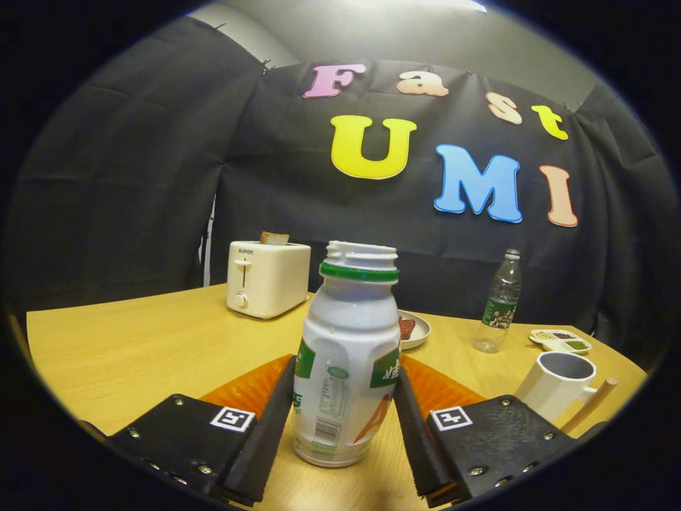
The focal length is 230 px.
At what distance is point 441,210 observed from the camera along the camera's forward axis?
666mm

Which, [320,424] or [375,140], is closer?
[320,424]

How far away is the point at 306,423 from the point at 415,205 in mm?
703

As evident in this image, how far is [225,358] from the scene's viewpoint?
26.0 centimetres

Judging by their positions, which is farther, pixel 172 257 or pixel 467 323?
pixel 172 257

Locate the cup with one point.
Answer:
[558, 385]

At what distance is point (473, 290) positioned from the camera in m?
0.64

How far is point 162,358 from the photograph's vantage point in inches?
8.25

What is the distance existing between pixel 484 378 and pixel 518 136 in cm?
90.3

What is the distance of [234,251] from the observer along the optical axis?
0.42 meters

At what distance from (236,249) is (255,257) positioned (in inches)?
1.87

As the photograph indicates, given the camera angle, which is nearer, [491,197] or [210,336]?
[210,336]

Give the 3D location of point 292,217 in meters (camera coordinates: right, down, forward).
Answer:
(-0.165, -0.150, 0.792)

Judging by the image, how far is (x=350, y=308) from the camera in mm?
92

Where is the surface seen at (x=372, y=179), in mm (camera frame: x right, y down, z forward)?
(101, -281, 720)

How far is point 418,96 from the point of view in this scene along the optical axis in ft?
2.15

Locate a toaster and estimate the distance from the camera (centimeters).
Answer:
(266,278), 41.0 centimeters

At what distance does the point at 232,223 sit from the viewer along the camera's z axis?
86.1cm

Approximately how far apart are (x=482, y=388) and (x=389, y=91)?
105.5 cm
